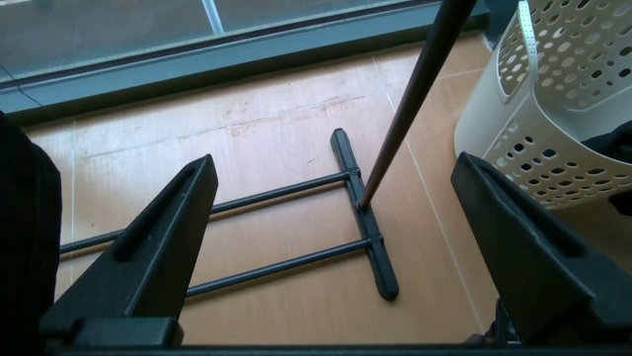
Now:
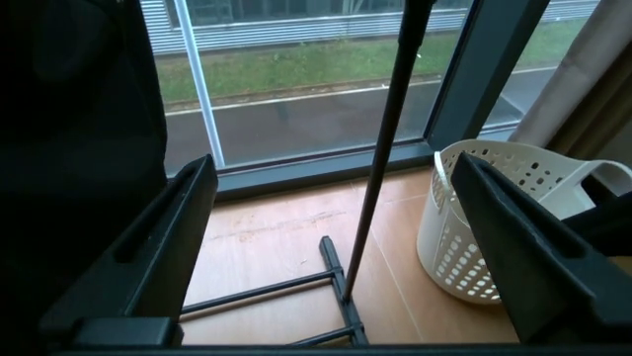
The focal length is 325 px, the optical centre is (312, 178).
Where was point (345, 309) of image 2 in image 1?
[361, 218]
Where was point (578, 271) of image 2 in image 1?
on the gripper
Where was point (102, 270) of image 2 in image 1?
on the gripper
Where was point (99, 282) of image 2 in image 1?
on the gripper
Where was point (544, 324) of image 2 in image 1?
on the gripper
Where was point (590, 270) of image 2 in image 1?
on the gripper
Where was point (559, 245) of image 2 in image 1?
on the gripper
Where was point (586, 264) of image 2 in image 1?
on the gripper
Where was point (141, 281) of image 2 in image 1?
on the gripper
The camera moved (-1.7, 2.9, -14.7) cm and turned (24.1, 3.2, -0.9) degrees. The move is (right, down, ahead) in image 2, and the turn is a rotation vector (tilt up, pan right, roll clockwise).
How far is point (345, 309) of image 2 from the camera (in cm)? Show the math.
In image 1: (361, 218)
Lens distortion: small
Corrected for the turn = (361, 218) rotated by (-24.1, -3.2, 0.9) degrees = (347, 374)
Parallax in y = 374 − 309 = 65 px
Pixels from centre = 374 − 178 = 196 px
Depth = (focal length × move down − pixels from centre × move ahead) ÷ parallax = (325 × 2.9 − 196 × (-14.7)) ÷ 65 = (942.5 − (-2881.2)) ÷ 65 = 3823.7 ÷ 65 = 58.8 cm
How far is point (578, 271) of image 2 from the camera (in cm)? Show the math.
In image 1: it moves with the camera, so can't triangulate
Estimated depth ≈ 11.4 cm
